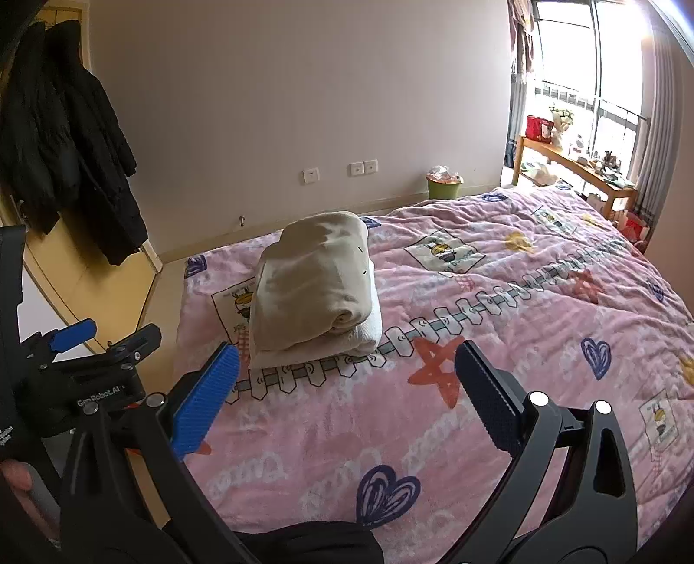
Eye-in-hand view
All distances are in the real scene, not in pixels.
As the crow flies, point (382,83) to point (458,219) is 3.5 ft.
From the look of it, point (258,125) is 4.4 ft from the camera.
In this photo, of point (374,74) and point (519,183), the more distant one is point (519,183).
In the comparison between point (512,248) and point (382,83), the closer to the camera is point (512,248).
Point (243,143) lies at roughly 4.5 ft from the camera.
